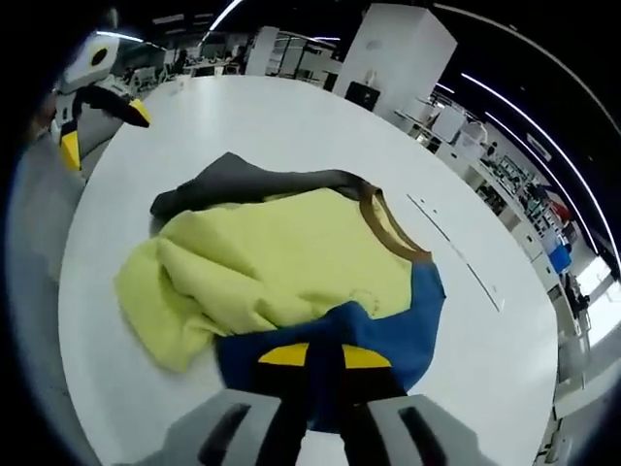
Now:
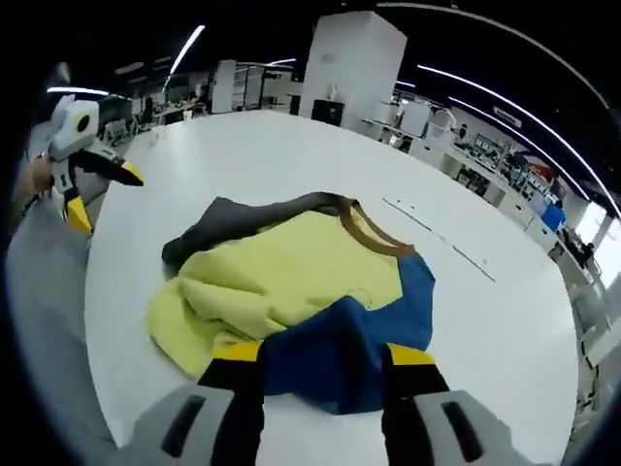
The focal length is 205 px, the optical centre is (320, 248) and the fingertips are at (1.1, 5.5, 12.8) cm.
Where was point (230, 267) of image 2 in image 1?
[221, 237]
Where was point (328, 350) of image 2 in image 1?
[319, 361]
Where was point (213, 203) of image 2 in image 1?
[222, 158]
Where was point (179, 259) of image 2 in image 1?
[167, 215]
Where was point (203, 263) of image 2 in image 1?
[189, 226]
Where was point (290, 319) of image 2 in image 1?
[282, 318]
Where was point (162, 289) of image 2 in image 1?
[139, 248]
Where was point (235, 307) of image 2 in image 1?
[217, 287]
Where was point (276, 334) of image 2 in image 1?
[262, 332]
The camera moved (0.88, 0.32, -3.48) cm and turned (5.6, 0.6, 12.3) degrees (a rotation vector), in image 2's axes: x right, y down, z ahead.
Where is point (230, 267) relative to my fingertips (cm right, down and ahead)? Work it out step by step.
In image 1: (221, 237)
Lens distortion: small
Corrected for the turn = (221, 237) rotated by (-5.6, -0.6, -12.3) degrees = (220, 279)
Disparity in y = 279 - 267 = 12 px
Pixels from centre = 279 - 248 = 31 px
Depth = (focal length · move down - pixels from centre · move ahead) / disparity = (205 · 0.32 - 31 · (-3.48)) / 12 = (65.6 - (-107.88)) / 12 = 173.48 / 12 = 14.5 cm
Right of the camera ≈ -6.8 cm
Down from the camera ≈ 1.4 cm
From the fingertips = (right, down, depth) - fingertips = (-6.8, 1.4, 14.5) - (1.1, 5.5, 12.8) = (-7.9, -4.1, 1.7) cm
Between the fingers? no
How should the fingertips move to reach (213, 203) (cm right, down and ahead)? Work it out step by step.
In image 1: (222, 158)
Lens distortion: too large to triangulate
Depth by eye ≈ 23.9 cm
Right of the camera ≈ -14.0 cm
Down from the camera ≈ -5.9 cm
From the fingertips = (right, down, depth) - fingertips = (-14.0, -5.9, 23.9) - (1.1, 5.5, 12.8) = (-15.1, -11.4, 11.1) cm
Between the fingers? no
